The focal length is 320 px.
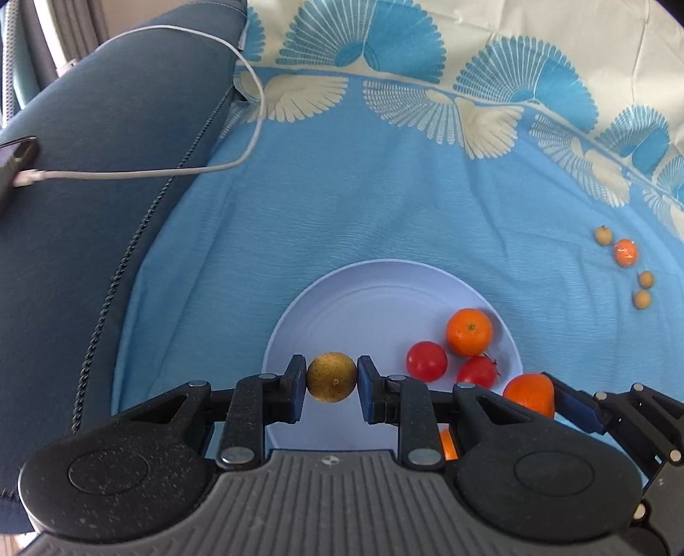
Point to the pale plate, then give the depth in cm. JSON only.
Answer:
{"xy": [351, 300], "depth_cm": 25.1}

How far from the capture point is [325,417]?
0.210 m

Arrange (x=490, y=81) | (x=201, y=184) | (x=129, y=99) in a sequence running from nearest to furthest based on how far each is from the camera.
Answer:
1. (x=129, y=99)
2. (x=201, y=184)
3. (x=490, y=81)

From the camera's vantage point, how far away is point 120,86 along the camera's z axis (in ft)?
0.647

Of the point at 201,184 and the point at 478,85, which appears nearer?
the point at 201,184

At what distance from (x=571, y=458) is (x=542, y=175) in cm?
45.2

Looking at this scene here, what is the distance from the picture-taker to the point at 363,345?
0.783 feet

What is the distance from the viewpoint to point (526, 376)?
15.0 centimetres

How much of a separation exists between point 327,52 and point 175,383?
492mm

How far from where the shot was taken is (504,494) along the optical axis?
0.044 m

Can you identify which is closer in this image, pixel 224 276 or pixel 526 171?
pixel 224 276

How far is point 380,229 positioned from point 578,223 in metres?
0.294

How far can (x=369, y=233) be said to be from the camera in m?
0.297

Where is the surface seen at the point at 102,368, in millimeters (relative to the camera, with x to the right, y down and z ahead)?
(-181, 64, 195)

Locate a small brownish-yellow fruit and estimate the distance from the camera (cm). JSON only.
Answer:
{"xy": [331, 377], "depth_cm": 12.8}

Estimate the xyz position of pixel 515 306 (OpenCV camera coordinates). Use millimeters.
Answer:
(176, 19, 273)

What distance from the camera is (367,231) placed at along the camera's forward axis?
0.979 feet

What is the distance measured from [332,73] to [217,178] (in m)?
0.281

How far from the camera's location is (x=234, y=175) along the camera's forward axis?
1.055 ft
